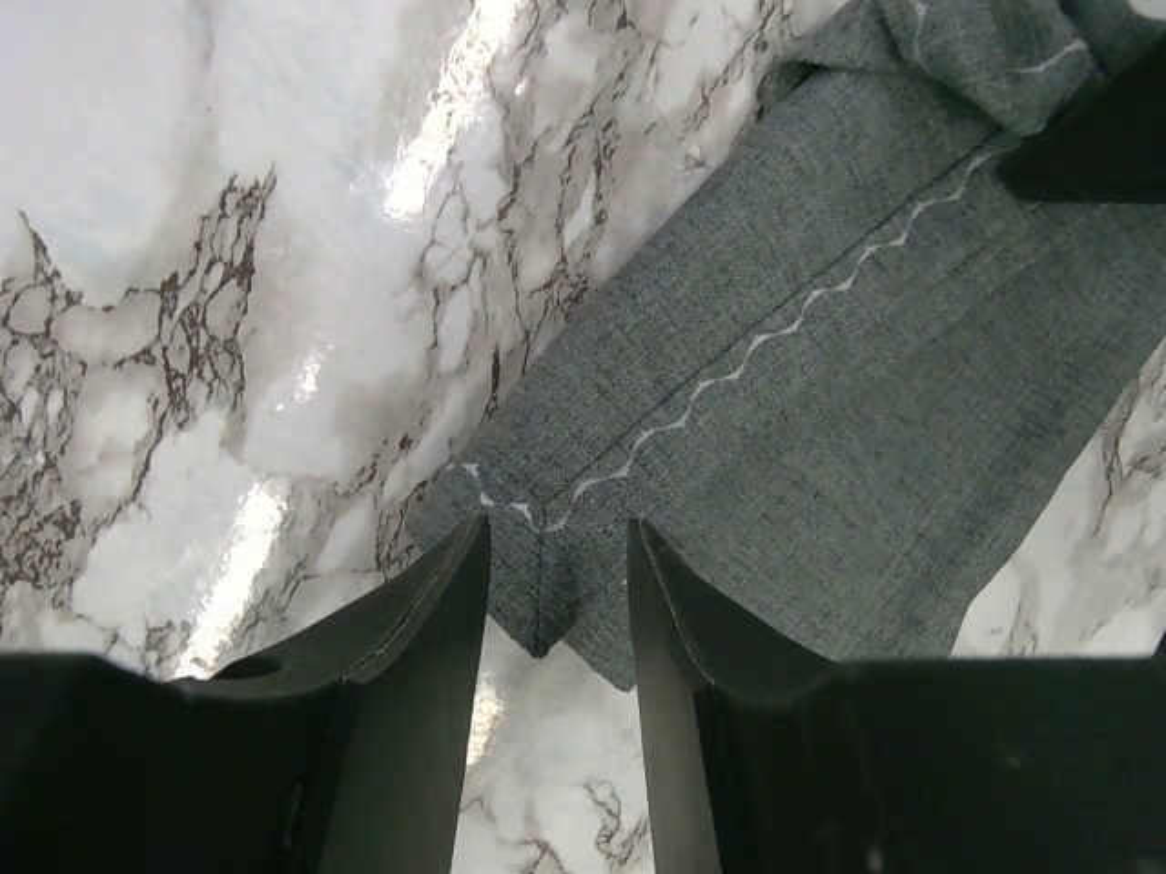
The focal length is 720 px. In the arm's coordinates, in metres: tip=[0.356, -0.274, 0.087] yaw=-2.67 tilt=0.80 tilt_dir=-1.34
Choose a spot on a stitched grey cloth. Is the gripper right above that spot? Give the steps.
Stitched grey cloth: pixel (844, 377)
Going straight down, the gripper lands at: (530, 506)
Offset right in the picture ≈ 0.103 m
Offset up in the picture ≈ 0.032 m
Picture right, in the arm's axes = (cos(yaw), sin(yaw)) = (cos(-2.67), sin(-2.67)) = (-0.891, -0.454)
Picture up, in the arm's axes = (-sin(yaw), cos(yaw)) = (0.454, -0.891)
Move = offset right · picture right + offset up · picture up = 0.103 · (-0.891, -0.454) + 0.032 · (0.454, -0.891) = (-0.077, -0.075) m
New position = tip + move = (0.356, -0.274) + (-0.077, -0.075) = (0.279, -0.349) m
Length of the move = √((-0.077)² + (-0.075)²) = 0.107 m
Lined up (within 0.02 m)? 0.107 ≥ 0.02, so no
